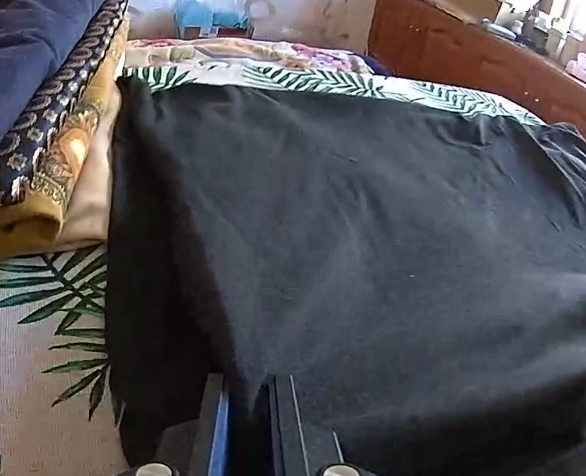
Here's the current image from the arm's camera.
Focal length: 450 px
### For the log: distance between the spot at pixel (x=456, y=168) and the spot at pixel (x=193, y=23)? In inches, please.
It comes to 68.2 inches.

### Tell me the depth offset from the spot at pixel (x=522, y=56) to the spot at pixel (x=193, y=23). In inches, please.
By about 13.1 inches.

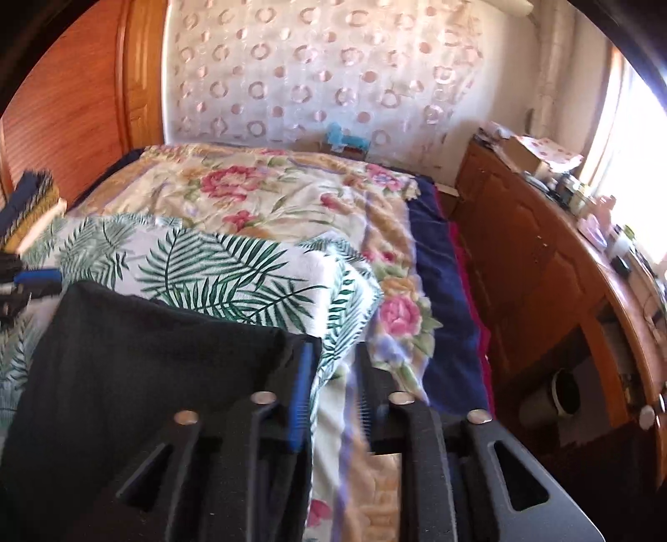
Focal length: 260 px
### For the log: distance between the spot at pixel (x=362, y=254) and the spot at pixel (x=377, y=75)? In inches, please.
It comes to 54.1 inches.

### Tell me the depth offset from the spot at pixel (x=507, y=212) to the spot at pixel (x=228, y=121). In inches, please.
By about 18.8 inches.

